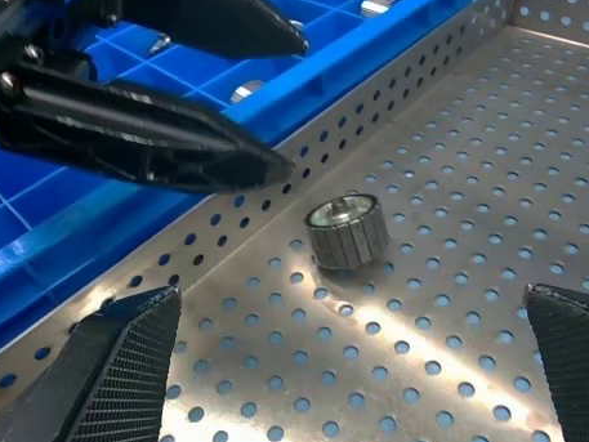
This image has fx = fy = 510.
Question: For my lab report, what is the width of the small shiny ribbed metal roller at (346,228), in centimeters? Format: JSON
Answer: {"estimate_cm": 3.5}

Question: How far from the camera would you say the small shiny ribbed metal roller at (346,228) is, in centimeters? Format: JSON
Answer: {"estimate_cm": 22.7}

